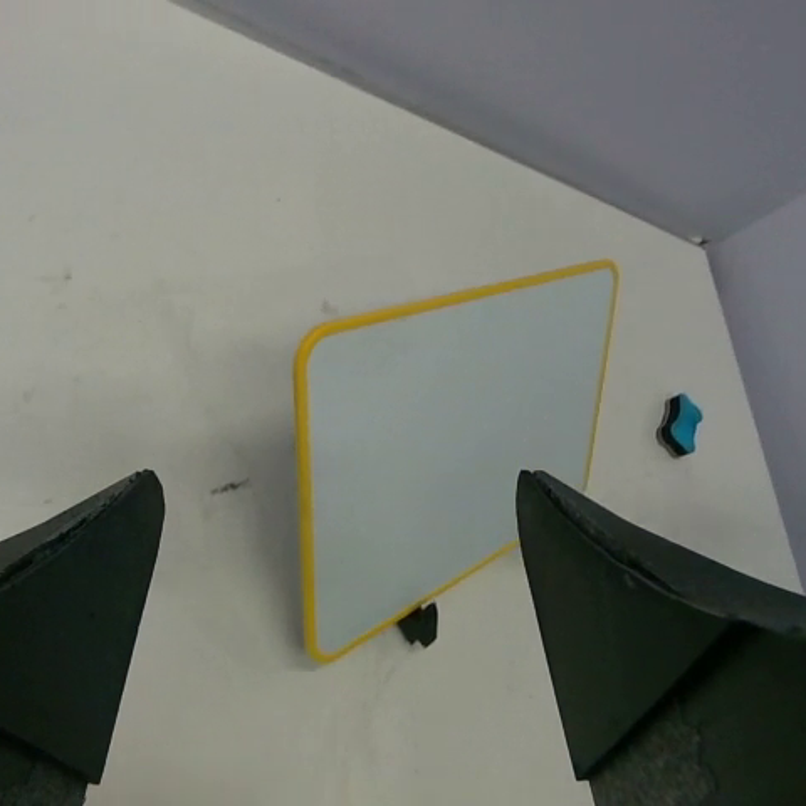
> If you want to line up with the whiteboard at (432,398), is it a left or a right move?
Right
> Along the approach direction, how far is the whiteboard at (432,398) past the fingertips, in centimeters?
Around 17.0 centimeters
